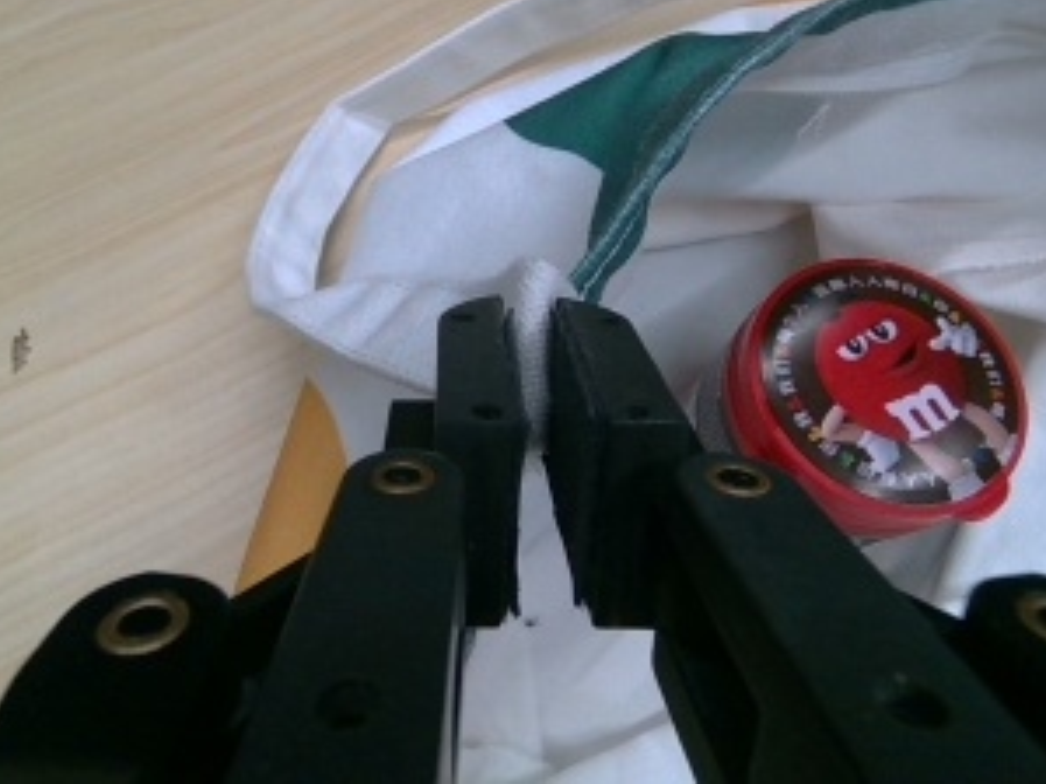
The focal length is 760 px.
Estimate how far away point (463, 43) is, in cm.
27.5
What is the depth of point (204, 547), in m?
0.224
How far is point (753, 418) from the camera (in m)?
0.171
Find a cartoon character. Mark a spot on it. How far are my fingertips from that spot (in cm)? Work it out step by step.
Where the fingertips would meet: pixel (544, 414), depth ≈ 11.4 cm
Cartoon character: pixel (883, 355), depth ≈ 17.2 cm
Forward = object depth - fingertip depth = 17.2 - 11.4 = 5.8 cm
Right of the fingertips ≈ 8.2 cm
Down from the fingertips ≈ -1.0 cm
Total distance = sqrt(forward^2 + right^2 + down^2) = sqrt(5.8^2 + 8.2^2 + (-1.0)^2) = 10.1 cm
